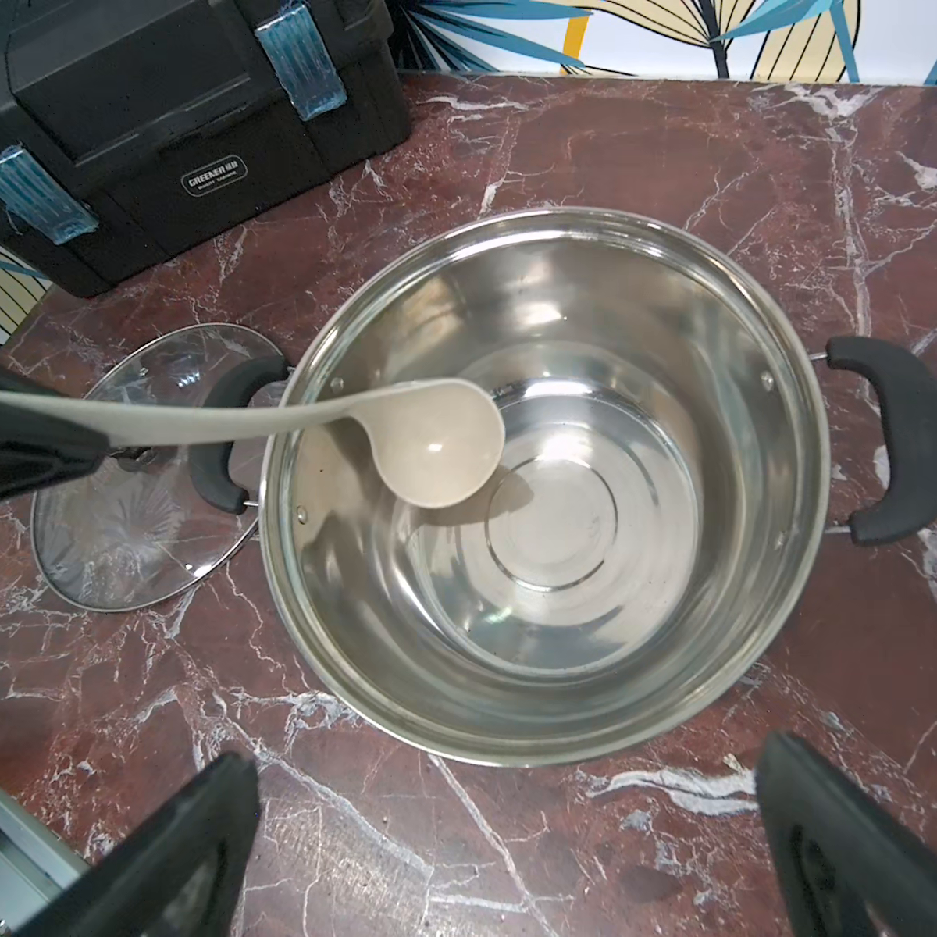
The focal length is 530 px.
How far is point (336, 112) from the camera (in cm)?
49.1
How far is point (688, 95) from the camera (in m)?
0.481
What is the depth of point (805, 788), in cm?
7.9
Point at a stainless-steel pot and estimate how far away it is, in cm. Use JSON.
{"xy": [535, 622], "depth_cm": 32.3}
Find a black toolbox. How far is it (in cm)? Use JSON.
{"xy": [139, 95], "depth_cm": 43.1}
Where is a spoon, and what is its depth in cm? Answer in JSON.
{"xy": [431, 424], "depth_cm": 32.8}
